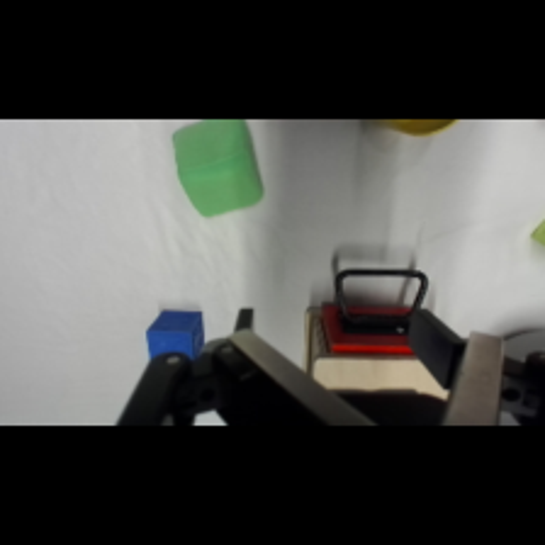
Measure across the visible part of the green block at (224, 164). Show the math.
Physical size: about 8.0 cm
Endpoints: (178, 176), (253, 157)
Size in pixels = sqrt((253 - 178)^2 + (176 - 157)^2) = 77 px
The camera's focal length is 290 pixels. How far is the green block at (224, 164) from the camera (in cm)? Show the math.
Depth = focal length * physical size / size in pixels = 290 * 8.0 / 77 = 30.1 cm
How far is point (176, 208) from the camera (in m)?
0.361
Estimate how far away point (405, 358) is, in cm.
31.5
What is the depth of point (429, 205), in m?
0.349
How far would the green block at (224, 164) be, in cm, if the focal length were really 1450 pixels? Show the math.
Depth = focal length * physical size / size in pixels = 1450 * 8.0 / 77 = 150.6 cm
